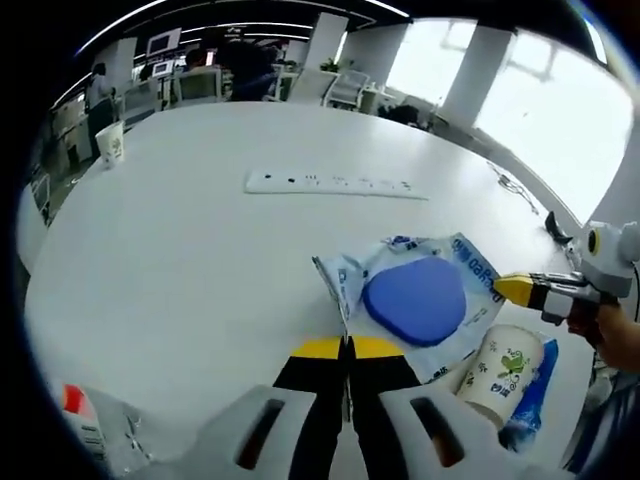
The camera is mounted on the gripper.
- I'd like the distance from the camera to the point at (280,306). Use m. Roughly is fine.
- 0.16 metres, roughly.
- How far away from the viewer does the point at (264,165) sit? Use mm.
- 286 millimetres from the camera.
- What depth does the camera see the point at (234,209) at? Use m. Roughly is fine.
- It's 0.21 metres away.
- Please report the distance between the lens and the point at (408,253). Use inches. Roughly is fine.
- The point at (408,253) sits about 8 inches away.
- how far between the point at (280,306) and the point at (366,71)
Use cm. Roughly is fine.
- roughly 537 centimetres
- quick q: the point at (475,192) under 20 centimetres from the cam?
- nope
